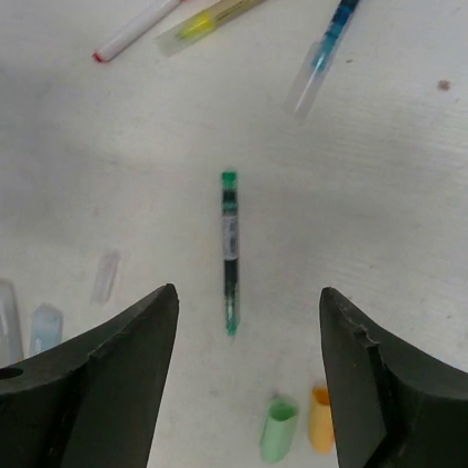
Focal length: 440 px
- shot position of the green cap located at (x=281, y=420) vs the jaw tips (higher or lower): lower
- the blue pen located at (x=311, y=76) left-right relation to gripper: right
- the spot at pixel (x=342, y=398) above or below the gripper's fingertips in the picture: below
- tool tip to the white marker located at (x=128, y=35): 22 cm
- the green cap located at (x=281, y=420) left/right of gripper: right
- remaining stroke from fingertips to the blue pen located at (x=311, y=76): 17 cm
